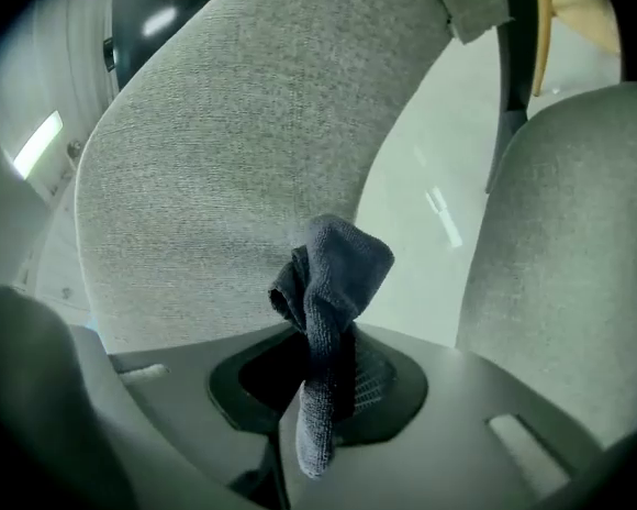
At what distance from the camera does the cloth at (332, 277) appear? 9.1 centimetres
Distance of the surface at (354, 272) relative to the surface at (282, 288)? 4.3 centimetres
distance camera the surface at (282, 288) 9.4 centimetres
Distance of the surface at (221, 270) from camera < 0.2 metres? Yes
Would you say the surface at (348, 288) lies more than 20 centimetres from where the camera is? No
